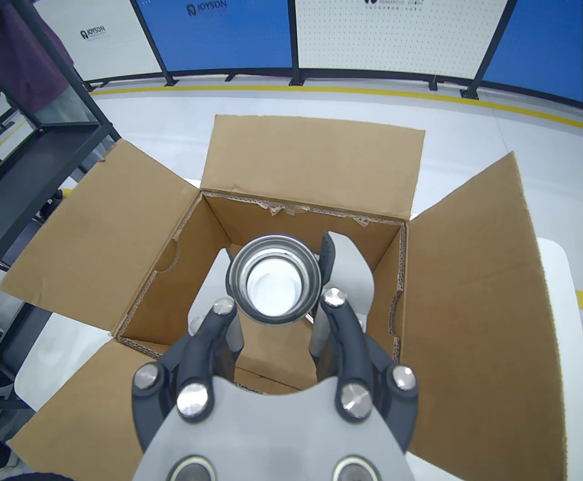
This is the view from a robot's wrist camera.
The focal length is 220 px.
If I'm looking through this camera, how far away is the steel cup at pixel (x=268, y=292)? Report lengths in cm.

9.0 cm.

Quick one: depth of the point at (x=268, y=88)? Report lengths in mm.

2016 mm.

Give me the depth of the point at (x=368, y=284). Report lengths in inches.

3.6 in.

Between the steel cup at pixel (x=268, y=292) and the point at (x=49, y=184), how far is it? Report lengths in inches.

26.3 in.

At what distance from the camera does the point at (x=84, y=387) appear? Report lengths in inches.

7.8 in.

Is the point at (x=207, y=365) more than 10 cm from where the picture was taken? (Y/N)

N.

